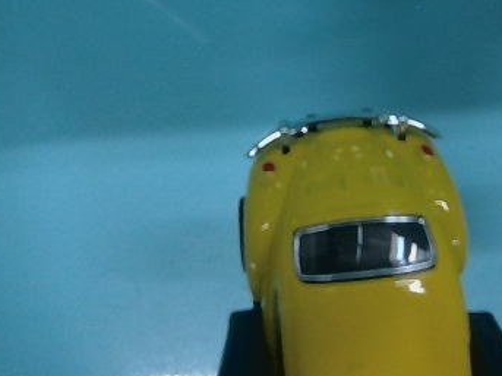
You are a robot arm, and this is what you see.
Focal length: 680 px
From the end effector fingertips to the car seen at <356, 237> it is 4.9 centimetres.
